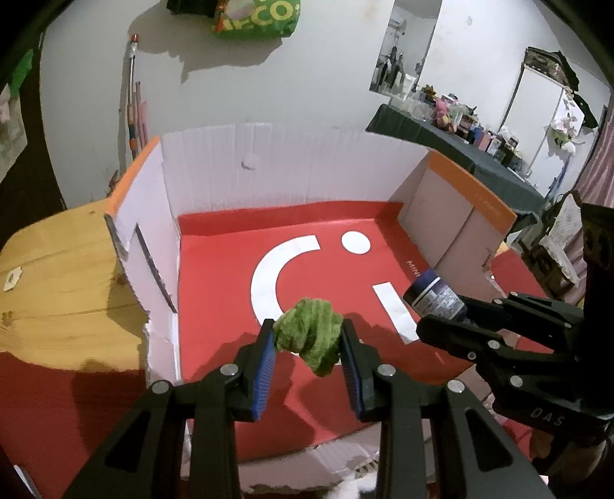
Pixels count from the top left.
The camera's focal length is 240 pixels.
What distance is point 296,343 from the camera at? (Unit: centimeters)

10.4 cm

Which of these two is further from the camera: point 273,390, point 276,277?

point 276,277

Judging from the image, how far is point 407,115 from point 246,191? (Unit: centimeters)

111.3 cm

How far is point 367,185 from me, looking through this camera? (Unit: centimeters)

24.2 cm

How far is point 407,115 from me, looking through this camera? (Unit: centimeters)

90.8 cm

